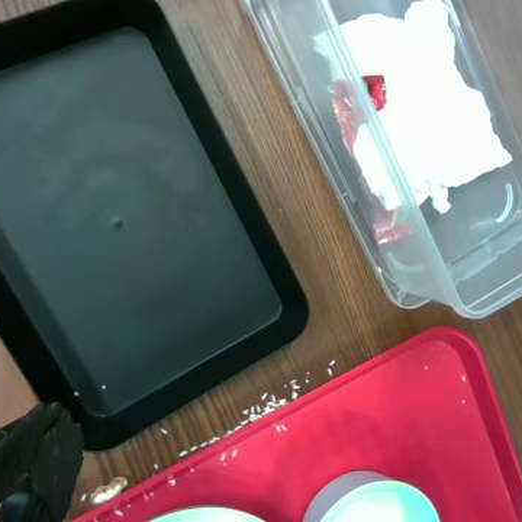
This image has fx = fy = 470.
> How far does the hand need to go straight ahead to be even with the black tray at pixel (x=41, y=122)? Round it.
It's 27 cm.
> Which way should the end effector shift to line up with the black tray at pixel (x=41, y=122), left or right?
My answer: left.
